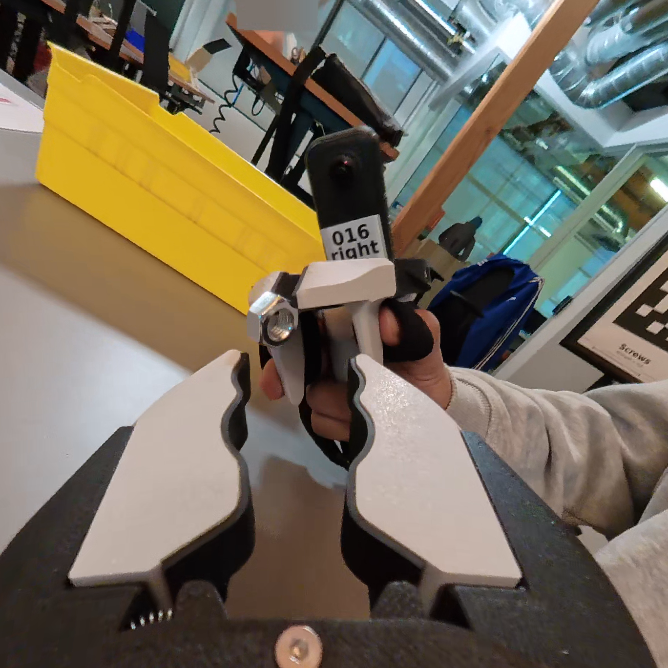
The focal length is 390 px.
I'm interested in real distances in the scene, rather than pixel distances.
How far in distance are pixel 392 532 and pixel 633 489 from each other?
0.366 m

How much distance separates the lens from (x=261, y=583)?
16.3 centimetres

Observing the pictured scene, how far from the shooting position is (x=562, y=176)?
5.328 meters

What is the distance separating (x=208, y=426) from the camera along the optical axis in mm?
89

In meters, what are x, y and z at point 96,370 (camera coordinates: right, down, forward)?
(-0.133, 0.022, 0.209)

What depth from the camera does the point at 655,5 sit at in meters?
2.499

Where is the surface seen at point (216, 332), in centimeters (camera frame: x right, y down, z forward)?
(-10.2, 0.1, 33.1)

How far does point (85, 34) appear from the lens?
2.506 metres

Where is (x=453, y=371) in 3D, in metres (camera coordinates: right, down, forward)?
(0.099, 0.035, 0.339)

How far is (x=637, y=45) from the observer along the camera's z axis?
297.7 centimetres

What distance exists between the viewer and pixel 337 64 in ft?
5.095

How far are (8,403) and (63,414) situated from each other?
2.2 centimetres

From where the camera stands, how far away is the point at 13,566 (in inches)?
2.19

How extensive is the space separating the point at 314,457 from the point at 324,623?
0.228 metres

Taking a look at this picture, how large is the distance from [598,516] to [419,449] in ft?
1.110

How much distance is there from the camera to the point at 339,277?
0.143 m

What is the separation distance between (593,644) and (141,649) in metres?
0.061
